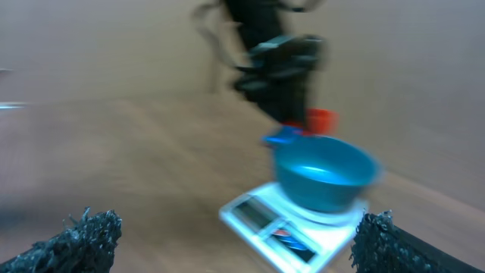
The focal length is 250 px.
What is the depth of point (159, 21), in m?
0.88
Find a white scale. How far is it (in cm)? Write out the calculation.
Position in the image: (298, 236)
Opposite edges: (219, 215), (349, 241)
Apparent span = √((349 − 219)² + (241 − 215)²) = 133 px
Real span ≈ 19.1 cm
Distance from the camera = focal length × real span / apparent span = 250 × 19.1 / 133 = 35.9 cm
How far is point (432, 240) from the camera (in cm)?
38.6
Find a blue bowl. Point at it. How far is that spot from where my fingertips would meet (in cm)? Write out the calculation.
Where the fingertips would meet: at (239, 225), depth ≈ 9.5 cm
Blue bowl: at (326, 170), depth ≈ 45.6 cm
Ahead = object depth − fingertip depth = 45.6 − 9.5 = 36.1 cm
Right of the fingertips ≈ 16.0 cm
Down from the fingertips ≈ 3.0 cm
Total distance = √(ahead² + right² + down²) = √(36.1² + 16.0² + 3.0²) = 39.6 cm
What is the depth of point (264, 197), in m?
0.41
